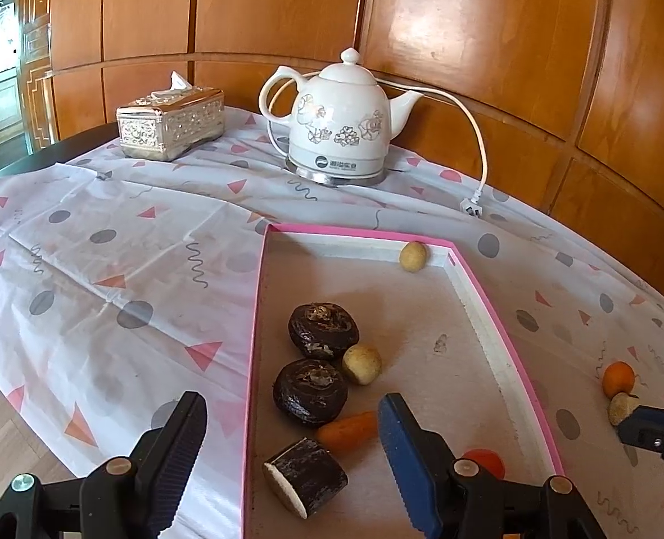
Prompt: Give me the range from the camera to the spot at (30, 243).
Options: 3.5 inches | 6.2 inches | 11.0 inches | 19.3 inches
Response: 11.0 inches

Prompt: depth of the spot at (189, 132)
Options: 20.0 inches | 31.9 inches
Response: 20.0 inches

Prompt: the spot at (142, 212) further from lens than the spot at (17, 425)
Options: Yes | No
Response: Yes

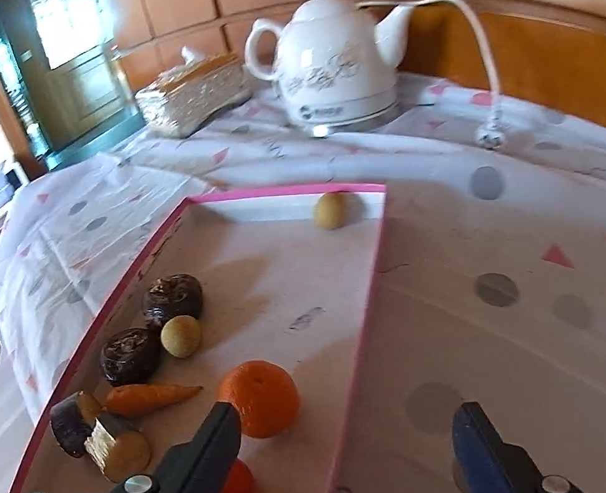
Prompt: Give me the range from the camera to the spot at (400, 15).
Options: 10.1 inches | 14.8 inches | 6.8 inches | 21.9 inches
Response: 14.8 inches

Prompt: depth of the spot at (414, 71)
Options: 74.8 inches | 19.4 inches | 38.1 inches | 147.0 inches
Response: 19.4 inches

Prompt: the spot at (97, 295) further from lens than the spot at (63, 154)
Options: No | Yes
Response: No

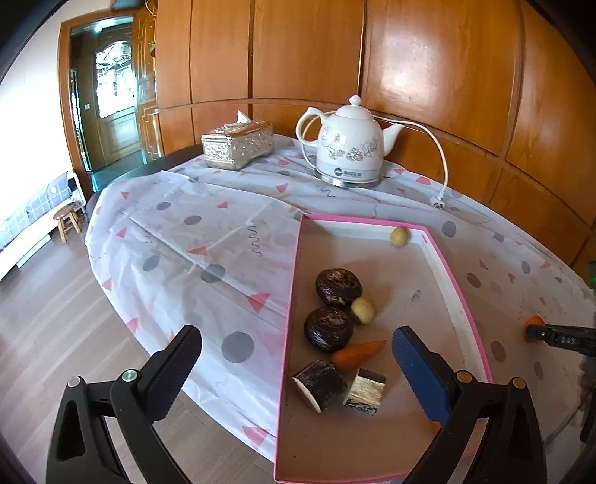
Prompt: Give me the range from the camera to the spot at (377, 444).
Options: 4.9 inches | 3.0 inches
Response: 4.9 inches

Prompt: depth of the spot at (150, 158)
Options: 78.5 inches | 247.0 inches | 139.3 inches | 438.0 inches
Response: 78.5 inches

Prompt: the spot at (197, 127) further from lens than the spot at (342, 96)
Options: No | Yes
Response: Yes

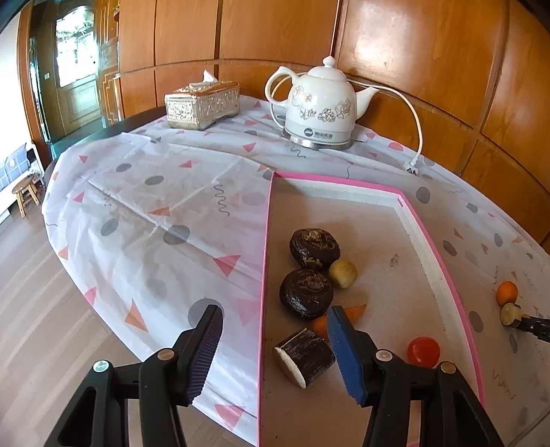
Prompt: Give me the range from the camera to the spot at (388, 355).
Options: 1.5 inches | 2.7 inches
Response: 2.7 inches

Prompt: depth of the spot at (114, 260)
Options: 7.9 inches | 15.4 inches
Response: 7.9 inches

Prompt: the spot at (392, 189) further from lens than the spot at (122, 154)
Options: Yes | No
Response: No

